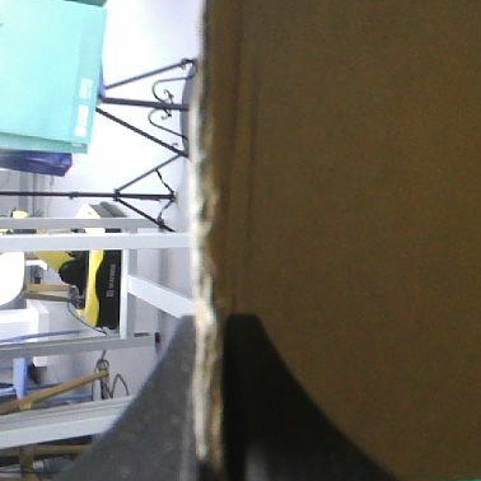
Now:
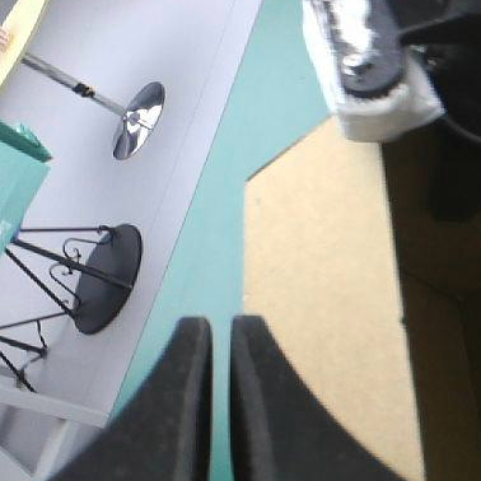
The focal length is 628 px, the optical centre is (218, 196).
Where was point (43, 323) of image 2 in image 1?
[163, 171]
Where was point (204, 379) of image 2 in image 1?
on the gripper
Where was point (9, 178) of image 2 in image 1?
[74, 36]
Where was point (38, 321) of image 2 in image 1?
[157, 170]
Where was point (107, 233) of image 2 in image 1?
[191, 65]
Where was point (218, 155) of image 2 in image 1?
out of view
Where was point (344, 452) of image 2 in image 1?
on the gripper
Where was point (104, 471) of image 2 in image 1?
on the gripper
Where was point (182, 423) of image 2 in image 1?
on the gripper
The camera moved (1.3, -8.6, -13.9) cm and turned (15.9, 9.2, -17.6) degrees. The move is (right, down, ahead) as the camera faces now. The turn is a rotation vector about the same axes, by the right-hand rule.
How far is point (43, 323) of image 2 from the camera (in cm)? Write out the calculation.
Match in image 1: (163, 171)
Lens distortion: small
Corrected for the turn = (163, 171) rotated by (-15.9, -9.2, 17.6) degrees = (41, 315)
Disparity in y = 315 - 323 = -8 px, too small to triangulate
Depth: about 339.5 cm
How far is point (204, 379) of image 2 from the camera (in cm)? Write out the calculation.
Match in image 1: it moves with the camera, so can't triangulate
Depth: about 9.5 cm
